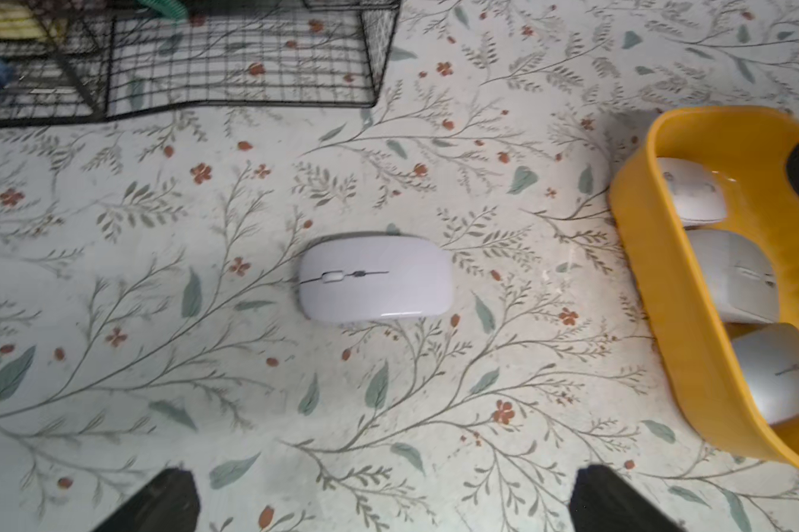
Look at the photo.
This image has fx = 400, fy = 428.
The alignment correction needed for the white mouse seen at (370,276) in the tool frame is 0.3 inches left and 1.7 inches down.
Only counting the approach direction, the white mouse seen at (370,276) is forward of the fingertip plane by 6.8 inches.
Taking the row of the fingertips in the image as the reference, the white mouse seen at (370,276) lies above it.
